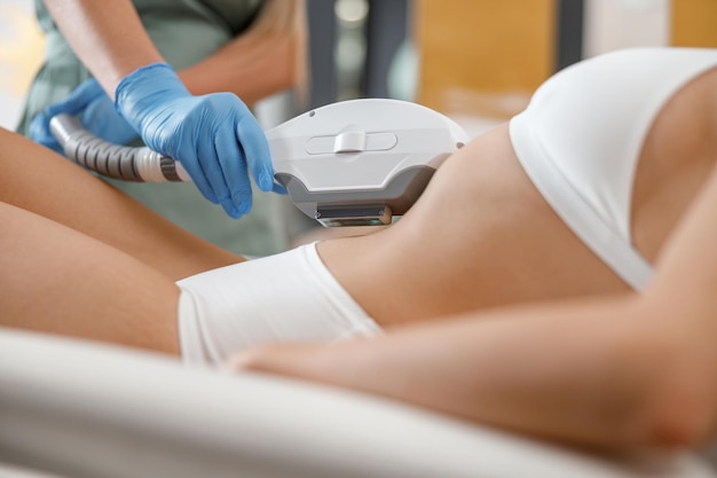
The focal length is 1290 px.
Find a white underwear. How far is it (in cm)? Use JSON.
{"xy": [266, 307], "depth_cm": 103.1}
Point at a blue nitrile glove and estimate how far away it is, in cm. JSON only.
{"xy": [199, 134], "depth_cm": 121.2}
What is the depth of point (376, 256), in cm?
103.3
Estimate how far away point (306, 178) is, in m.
1.127
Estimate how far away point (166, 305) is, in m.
1.024
